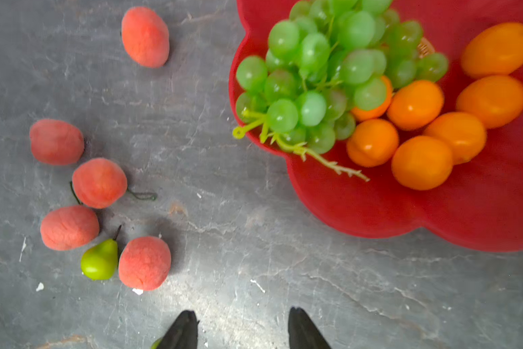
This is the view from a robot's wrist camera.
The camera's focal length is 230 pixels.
**Left or right: which way does the red flower-shaped fruit bowl seen at (450, 214) travel to reach the green grapes seen at (317, 70) in this shot? Format: JSON**
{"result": "left"}

**In the frame, which way do you look from the red flower-shaped fruit bowl seen at (450, 214) to find the green grapes seen at (317, 70): down or up? Format: JSON**
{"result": "up"}

